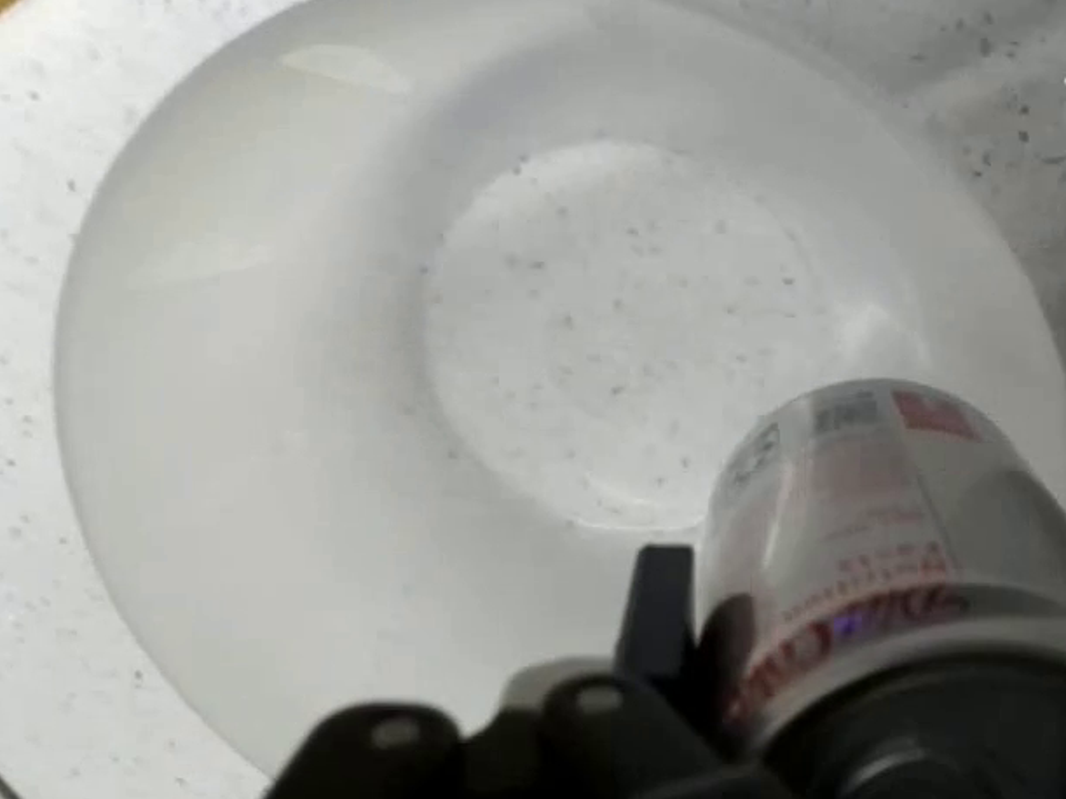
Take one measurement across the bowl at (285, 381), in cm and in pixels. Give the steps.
Actual size ≈ 19.5 cm
Opposite edges: (64, 477), (943, 162)
Apparent size = √((943 - 64)² + (477 - 162)²) = 934 px
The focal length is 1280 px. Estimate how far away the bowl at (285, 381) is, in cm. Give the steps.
Depth = focal length × actual size / apparent size = 1280 × 19.5 / 934 = 26.7 cm
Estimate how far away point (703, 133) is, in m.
0.292
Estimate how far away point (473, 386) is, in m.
0.325
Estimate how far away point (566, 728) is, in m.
0.120
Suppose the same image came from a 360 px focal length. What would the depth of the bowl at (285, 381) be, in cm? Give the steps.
Depth = focal length × actual size / apparent size = 360 × 19.5 / 934 = 7.5 cm
